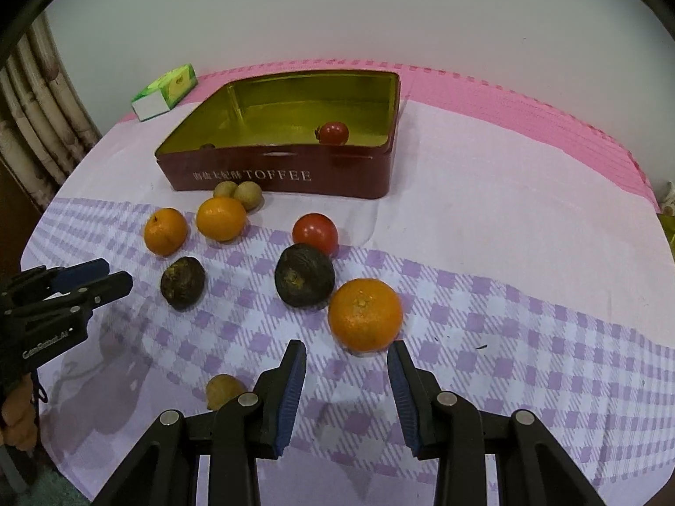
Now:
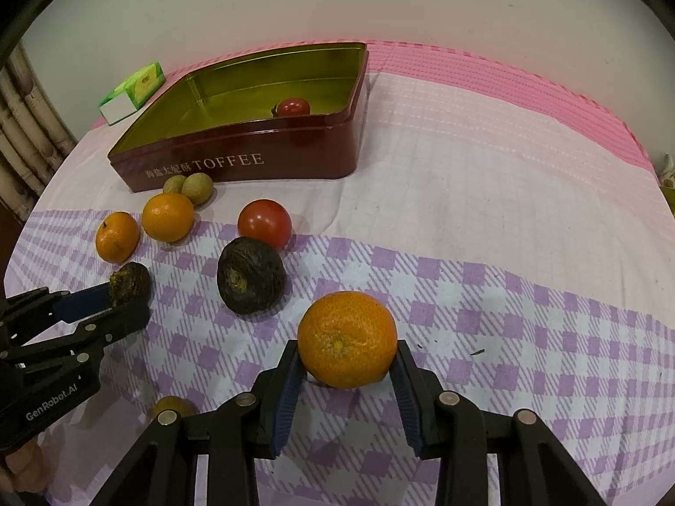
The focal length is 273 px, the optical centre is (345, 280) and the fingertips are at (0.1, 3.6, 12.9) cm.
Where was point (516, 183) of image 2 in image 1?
[520, 211]
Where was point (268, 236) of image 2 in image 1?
[319, 244]
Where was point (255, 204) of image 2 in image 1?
[308, 217]
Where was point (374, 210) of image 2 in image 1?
[404, 230]
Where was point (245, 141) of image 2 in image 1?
[295, 159]
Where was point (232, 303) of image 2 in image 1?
[288, 297]
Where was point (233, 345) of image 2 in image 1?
[284, 333]
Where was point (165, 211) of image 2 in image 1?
[220, 213]
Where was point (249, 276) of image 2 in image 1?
[307, 276]
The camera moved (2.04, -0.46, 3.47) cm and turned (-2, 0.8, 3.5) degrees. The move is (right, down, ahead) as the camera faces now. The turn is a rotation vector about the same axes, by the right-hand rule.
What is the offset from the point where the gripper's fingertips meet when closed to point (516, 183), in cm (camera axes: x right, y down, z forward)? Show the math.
Match in image 1: (520, 211)
Lens distortion: too large to triangulate
Depth ≈ 16.9 cm
Right of the camera ≈ 13.1 cm
Down from the camera ≈ -7.4 cm
Offset = (right, down, depth) − fingertips = (13.1, -7.4, 16.9) − (0.1, 3.6, 12.9) = (13.0, -11.0, 4.0) cm
Would closing now pinch that exact spot? no
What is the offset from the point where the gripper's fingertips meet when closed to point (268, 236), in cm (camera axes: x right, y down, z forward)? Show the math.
Match in image 1: (319, 244)
Lens distortion: small
Without the rotation = (319, 244) rotated by (2, -0.8, -3.5) degrees = (313, 236)
Shift in x = 313 − 268 = 45 px
Pixels from centre = 313 − 345 = -32 px
Depth = (focal length × move right − pixels from centre × move ahead) ÷ shift = (273 × 2.04 − (-32) × 3.47) ÷ 45 = (556.92 − (-111.04)) ÷ 45 = 667.96 ÷ 45 = 14.8 cm
Right of the camera ≈ -4.4 cm
Down from the camera ≈ -2.5 cm
Offset = (right, down, depth) − fingertips = (-4.4, -2.5, 14.8) − (0.1, 3.6, 12.9) = (-4.5, -6.1, 1.9) cm
Would closing now pinch that exact spot? no
